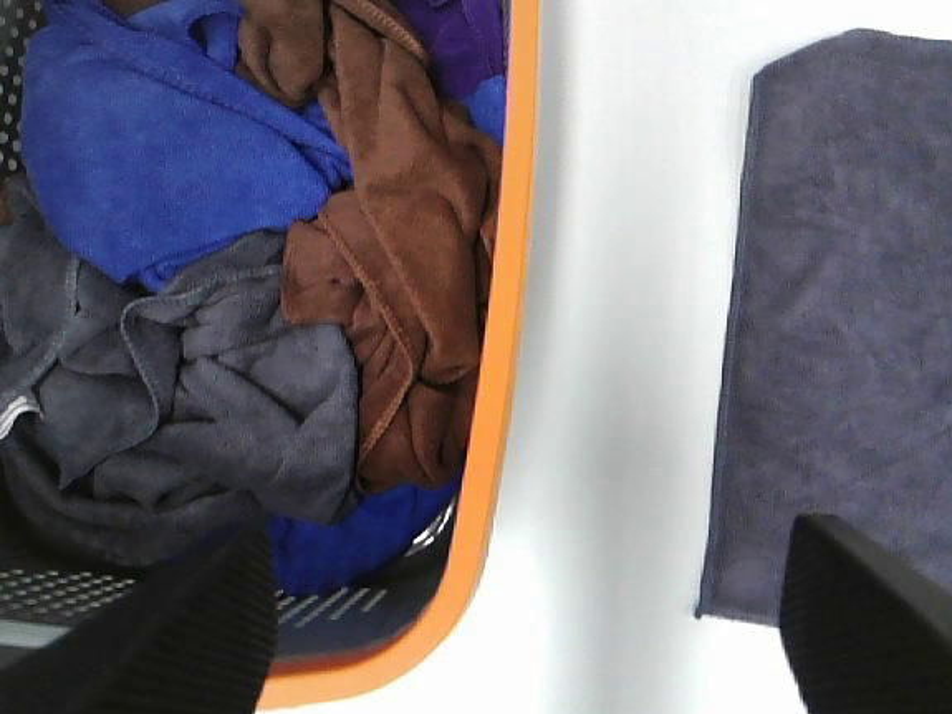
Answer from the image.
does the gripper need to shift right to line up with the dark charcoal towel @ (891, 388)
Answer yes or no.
Yes.
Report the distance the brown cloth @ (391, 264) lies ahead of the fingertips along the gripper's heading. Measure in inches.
10.2 inches.
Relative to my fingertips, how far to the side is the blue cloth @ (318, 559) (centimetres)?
Left by 9.0 centimetres.
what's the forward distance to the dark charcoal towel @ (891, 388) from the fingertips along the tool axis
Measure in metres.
0.302 metres.
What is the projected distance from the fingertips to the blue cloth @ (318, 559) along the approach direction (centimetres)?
21.1 centimetres.
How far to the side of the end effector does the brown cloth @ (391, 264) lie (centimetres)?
Left by 5.7 centimetres.
